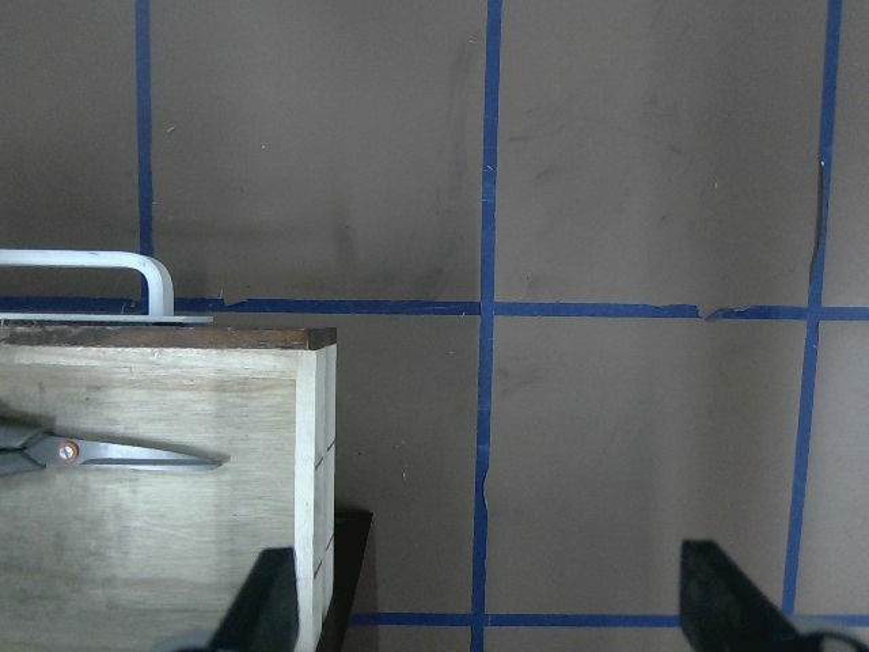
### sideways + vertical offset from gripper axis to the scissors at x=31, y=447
Left 23.0 cm, down 2.4 cm

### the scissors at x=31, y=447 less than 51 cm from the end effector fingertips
Yes

